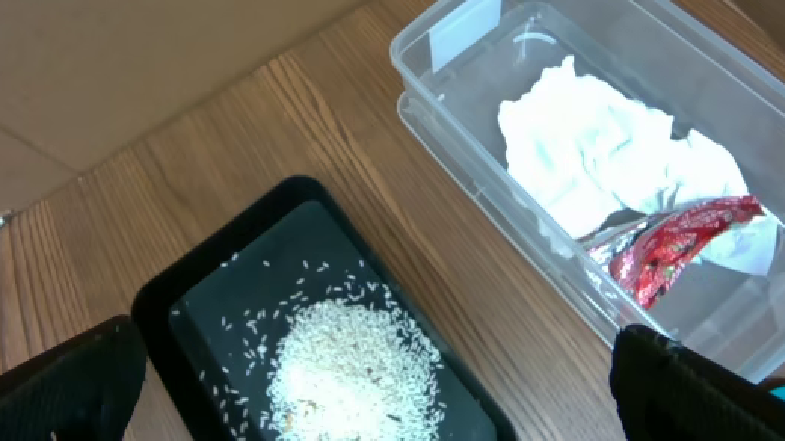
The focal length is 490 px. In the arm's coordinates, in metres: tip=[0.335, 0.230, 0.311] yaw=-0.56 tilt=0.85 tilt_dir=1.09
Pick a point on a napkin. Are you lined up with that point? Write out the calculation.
Napkin: at (591, 147)
Going straight down, the gripper lands at: (412, 364)
Offset right in the image ≈ 0.156 m
Offset up in the image ≈ 0.173 m
Image right, in the arm's axes = (cos(yaw), sin(yaw)) = (cos(-0.56), sin(-0.56)) = (0.847, -0.531)
Image up, in the arm's axes = (-sin(yaw), cos(yaw)) = (0.531, 0.847)
Move = offset right × image right + offset up × image up = 0.156 × (0.847, -0.531) + 0.173 × (0.531, 0.847) = (0.224, 0.064) m
Goal = tip + move = (0.335, 0.230) + (0.224, 0.064) = (0.559, 0.294) m
Distance to move = √(0.224² + 0.064²) = 0.233 m
Lined up (within 0.02 m)? 0.233 ≥ 0.02, so no
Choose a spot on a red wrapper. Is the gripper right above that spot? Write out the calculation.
Red wrapper: at (674, 245)
Going straight down, the gripper lands at: (412, 364)
Offset right in the image ≈ 0.198 m
Offset up in the image ≈ 0.083 m
Image right, in the arm's axes = (cos(yaw), sin(yaw)) = (cos(-0.56), sin(-0.56)) = (0.847, -0.531)
Image up, in the arm's axes = (-sin(yaw), cos(yaw)) = (0.531, 0.847)
Move = offset right × image right + offset up × image up = 0.198 × (0.847, -0.531) + 0.083 × (0.531, 0.847) = (0.212, -0.035) m
Goal = tip + move = (0.335, 0.230) + (0.212, -0.035) = (0.547, 0.195) m
Distance to move = √(0.212² + (-0.035)²) = 0.215 m
Lined up (within 0.02 m)? 0.215 ≥ 0.02, so no
